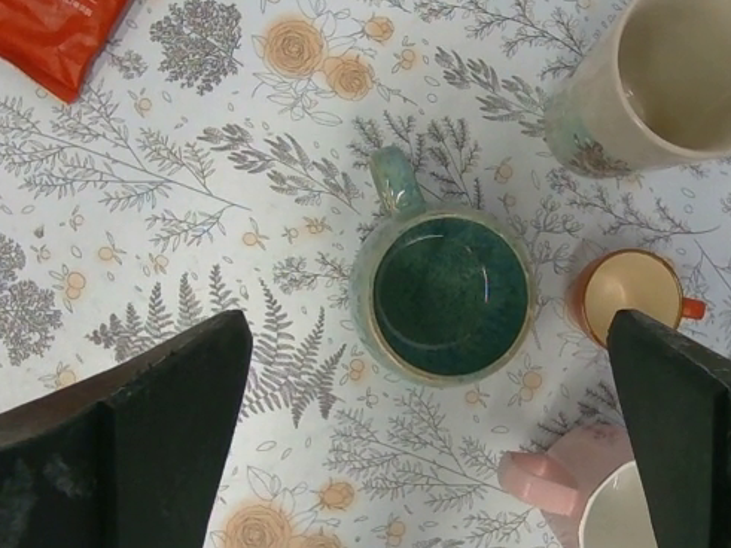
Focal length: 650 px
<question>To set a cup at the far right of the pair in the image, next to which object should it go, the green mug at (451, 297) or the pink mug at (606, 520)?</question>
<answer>the pink mug</answer>
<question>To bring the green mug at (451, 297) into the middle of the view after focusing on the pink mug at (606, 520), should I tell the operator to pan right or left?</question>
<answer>left</answer>
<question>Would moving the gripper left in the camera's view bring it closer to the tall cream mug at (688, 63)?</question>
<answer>no</answer>
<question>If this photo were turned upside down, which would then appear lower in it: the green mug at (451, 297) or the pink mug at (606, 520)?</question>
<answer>the green mug</answer>
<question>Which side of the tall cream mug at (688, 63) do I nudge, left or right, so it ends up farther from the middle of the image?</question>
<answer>left</answer>
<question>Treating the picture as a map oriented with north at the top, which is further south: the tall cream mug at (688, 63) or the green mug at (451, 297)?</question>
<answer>the green mug</answer>
